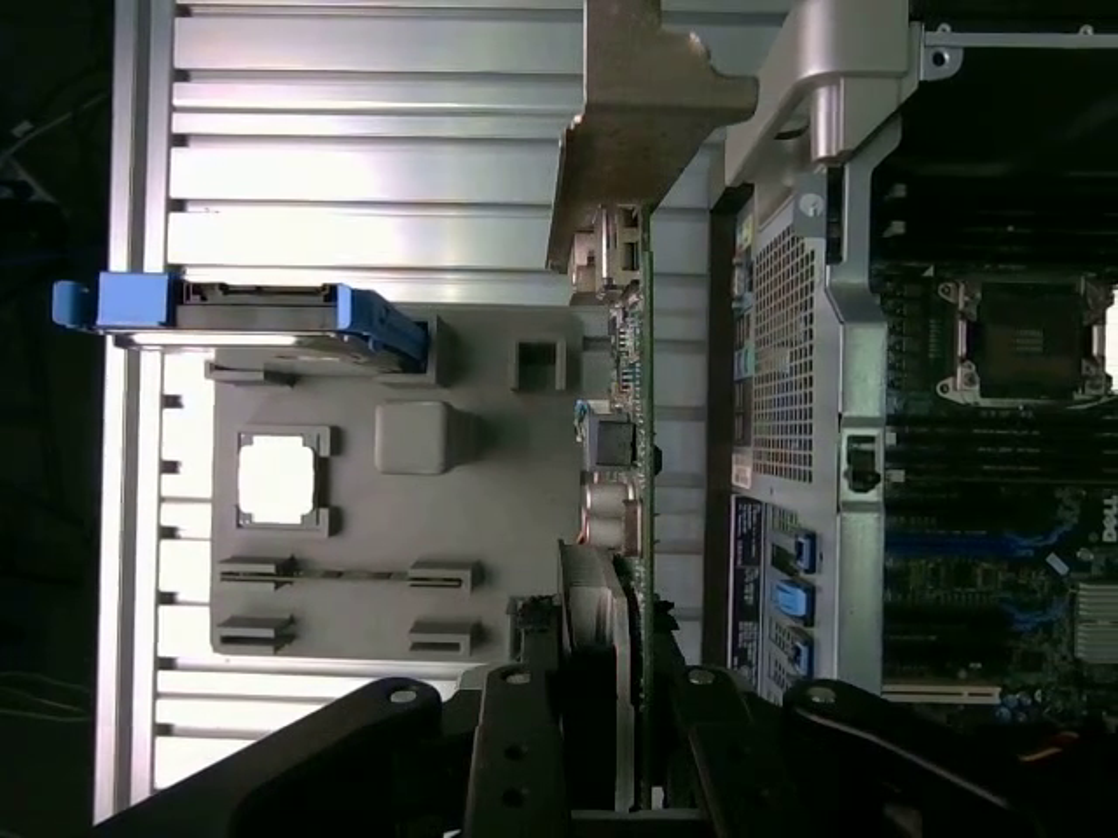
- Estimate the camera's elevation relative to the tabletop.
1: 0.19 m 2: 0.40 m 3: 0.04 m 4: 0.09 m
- 2
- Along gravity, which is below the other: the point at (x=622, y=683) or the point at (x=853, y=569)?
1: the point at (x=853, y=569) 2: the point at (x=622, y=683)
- 1
